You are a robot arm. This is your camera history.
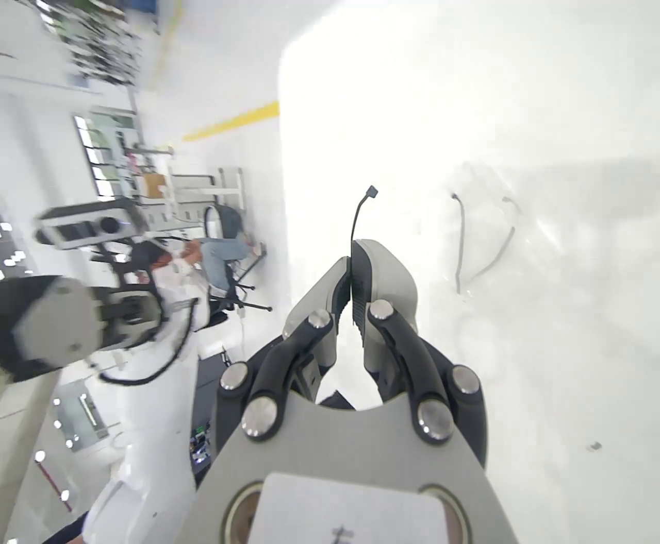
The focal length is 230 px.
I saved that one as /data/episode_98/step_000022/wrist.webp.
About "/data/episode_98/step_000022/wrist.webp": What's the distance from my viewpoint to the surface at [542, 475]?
around 0.198 m
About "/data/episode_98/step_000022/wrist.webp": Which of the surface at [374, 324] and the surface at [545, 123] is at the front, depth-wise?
the surface at [374, 324]
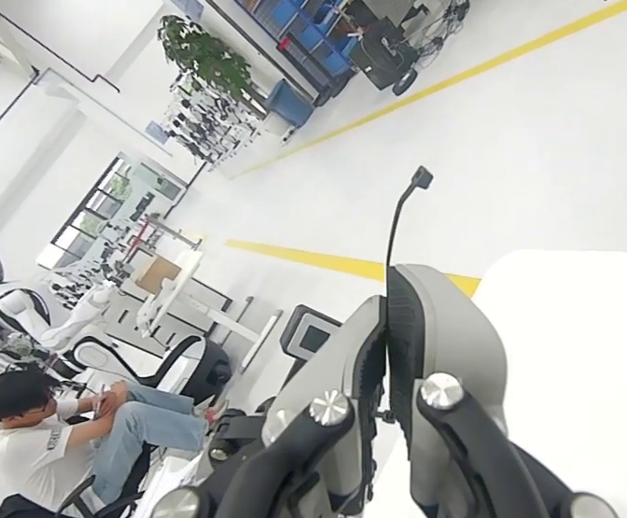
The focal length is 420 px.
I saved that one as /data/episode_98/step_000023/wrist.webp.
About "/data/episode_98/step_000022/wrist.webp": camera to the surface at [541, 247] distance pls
around 0.172 m
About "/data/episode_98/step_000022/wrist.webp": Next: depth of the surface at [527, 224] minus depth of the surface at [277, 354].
around 0.104 m
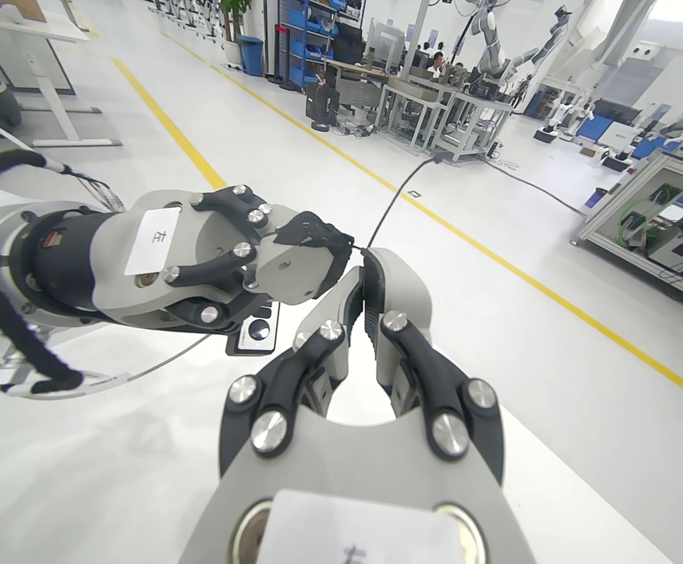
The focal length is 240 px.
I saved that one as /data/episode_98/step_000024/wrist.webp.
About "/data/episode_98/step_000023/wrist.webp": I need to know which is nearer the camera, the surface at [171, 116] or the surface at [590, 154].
the surface at [590, 154]
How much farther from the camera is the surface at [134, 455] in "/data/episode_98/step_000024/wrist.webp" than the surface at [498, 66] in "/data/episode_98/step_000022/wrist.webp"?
0.075 m
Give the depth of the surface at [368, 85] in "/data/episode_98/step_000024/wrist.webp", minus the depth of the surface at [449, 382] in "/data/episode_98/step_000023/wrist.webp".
3.539 m
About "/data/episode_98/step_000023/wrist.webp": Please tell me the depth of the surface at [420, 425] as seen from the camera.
around 0.080 m
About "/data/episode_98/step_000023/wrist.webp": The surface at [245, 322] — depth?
around 3.194 m
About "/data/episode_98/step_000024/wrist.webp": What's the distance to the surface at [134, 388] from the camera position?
around 0.290 m
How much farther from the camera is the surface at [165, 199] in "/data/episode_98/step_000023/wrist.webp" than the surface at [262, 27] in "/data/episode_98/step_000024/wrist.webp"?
2.510 m
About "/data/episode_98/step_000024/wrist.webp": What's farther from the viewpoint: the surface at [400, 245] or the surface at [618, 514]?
the surface at [400, 245]
